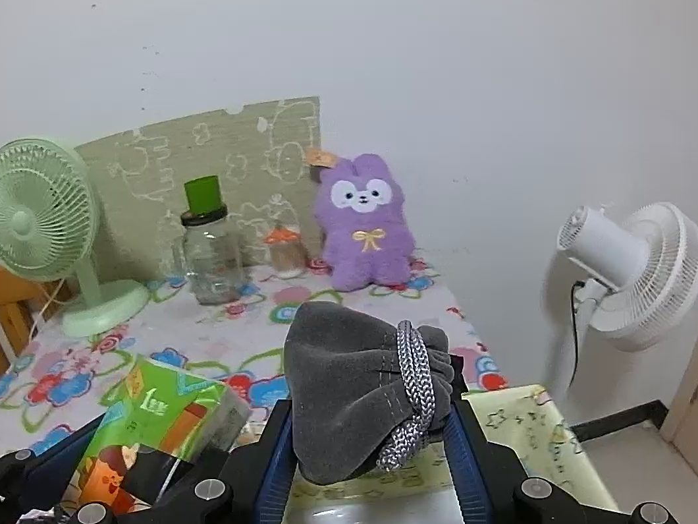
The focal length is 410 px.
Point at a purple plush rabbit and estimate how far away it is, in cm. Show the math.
Location: (366, 229)
Edges: (323, 231), (404, 215)
Apparent size = sqrt((404 - 323)^2 + (231 - 215)^2) = 83 px
Physical size: about 12.5 cm
Distance = focal length * physical size / apparent size = 410 * 12.5 / 83 = 61.7 cm
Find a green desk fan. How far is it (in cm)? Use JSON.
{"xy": [40, 226], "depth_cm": 39.6}
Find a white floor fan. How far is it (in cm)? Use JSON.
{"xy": [633, 265], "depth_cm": 58.9}
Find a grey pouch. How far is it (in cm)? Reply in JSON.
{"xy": [356, 385], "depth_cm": 11.4}
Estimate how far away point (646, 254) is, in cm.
58.1
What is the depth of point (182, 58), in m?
0.520
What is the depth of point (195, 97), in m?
0.557
